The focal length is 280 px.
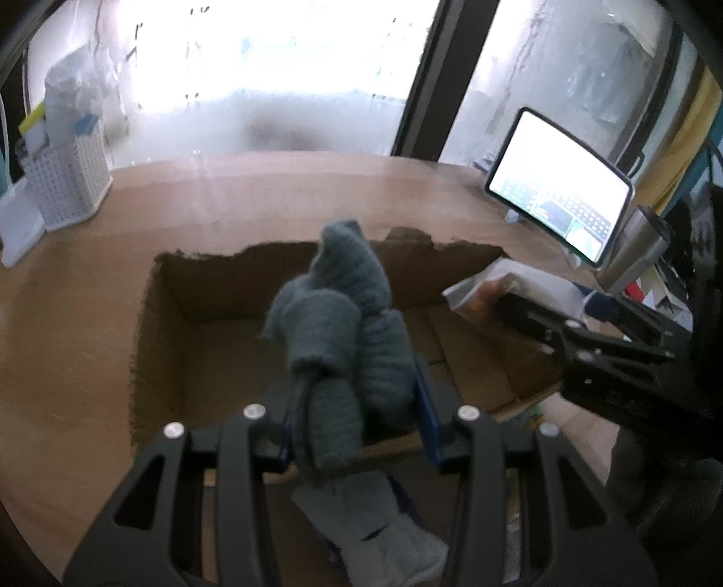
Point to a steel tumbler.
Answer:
[633, 244]

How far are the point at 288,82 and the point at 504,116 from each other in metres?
0.426

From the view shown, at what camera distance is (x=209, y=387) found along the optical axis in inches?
6.15

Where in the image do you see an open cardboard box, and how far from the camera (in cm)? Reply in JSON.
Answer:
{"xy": [158, 316], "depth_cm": 12.7}

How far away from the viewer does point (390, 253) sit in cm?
17.8

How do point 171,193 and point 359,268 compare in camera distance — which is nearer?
point 359,268

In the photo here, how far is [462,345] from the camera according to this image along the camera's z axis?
22.0 centimetres

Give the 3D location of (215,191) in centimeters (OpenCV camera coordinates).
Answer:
(-17.0, -12.0, 27.9)

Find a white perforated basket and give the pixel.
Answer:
(68, 181)

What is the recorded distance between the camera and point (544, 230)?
362 mm

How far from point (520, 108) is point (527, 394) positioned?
0.417 meters

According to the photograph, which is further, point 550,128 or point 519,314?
point 550,128

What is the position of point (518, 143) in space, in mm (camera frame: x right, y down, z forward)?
(248, -235, 336)

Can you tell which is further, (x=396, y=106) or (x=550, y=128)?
(x=396, y=106)

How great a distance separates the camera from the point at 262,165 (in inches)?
12.93

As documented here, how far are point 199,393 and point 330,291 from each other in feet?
0.414

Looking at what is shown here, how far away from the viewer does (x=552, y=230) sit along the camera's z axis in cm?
35.3

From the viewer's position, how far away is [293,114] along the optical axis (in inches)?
14.76

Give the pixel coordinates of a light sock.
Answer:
[384,542]

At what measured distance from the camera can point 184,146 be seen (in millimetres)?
347

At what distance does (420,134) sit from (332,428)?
481 mm
